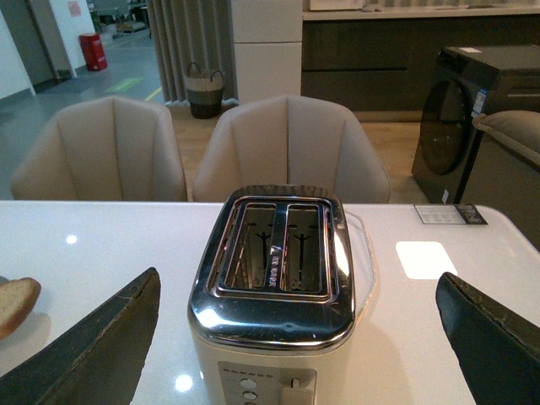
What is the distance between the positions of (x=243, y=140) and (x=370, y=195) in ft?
1.173

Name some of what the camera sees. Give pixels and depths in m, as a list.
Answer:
- bread [15, 305]: 0.437 m
- dark appliance [472, 118]: 1.644 m
- toaster [274, 288]: 0.307 m

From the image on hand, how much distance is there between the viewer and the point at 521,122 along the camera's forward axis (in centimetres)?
134.1

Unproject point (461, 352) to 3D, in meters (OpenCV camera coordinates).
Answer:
(0.051, 0.039, 0.089)

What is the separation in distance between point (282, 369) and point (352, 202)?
653 millimetres

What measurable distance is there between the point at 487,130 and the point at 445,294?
171.9 centimetres

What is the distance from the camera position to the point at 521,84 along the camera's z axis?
1.490 meters

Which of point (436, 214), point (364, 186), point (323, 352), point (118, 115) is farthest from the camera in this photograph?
point (118, 115)

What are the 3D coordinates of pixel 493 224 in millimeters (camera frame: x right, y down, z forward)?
(468, 37, 698)

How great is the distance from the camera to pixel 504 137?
1.394 m

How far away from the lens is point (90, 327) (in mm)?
73

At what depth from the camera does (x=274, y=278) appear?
31.7 cm

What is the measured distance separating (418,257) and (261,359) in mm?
444

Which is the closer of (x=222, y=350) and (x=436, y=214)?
(x=222, y=350)

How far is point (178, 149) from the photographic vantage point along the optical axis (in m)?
0.896

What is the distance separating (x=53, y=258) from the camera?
0.630 m

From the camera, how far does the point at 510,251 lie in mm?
629

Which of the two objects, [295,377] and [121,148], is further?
[121,148]
